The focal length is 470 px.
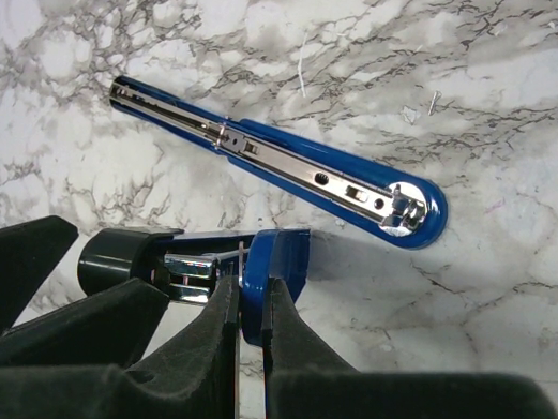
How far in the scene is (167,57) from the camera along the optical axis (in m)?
0.385

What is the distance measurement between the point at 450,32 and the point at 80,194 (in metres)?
0.363

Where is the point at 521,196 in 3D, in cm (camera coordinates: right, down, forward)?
(11.0, -0.6, 21.1)

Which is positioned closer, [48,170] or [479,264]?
[479,264]

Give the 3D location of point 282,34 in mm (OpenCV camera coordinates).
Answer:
(2, -114, 309)

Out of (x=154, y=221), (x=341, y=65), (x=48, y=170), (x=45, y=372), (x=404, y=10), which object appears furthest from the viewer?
(x=48, y=170)

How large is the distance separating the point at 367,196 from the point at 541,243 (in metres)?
0.080

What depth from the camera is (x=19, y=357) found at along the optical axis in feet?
0.339

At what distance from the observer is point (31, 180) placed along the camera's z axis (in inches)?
20.79

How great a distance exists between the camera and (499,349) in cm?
21.0

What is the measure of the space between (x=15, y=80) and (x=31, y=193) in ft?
0.517

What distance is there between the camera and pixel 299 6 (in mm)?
302

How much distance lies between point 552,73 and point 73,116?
1.404ft

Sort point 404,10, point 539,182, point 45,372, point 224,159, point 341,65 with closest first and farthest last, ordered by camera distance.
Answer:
point 45,372, point 539,182, point 404,10, point 341,65, point 224,159

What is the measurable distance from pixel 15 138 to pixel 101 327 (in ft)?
1.741

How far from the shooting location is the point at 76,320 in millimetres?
118

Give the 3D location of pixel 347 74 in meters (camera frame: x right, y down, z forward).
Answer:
(0.040, -0.078, 0.275)

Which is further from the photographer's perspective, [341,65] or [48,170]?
[48,170]

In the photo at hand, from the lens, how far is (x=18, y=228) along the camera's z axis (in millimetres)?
179

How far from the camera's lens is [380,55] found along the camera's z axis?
0.861 ft

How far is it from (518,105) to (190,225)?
231 millimetres

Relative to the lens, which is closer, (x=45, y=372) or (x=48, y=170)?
(x=45, y=372)

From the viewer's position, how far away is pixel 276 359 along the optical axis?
82 mm
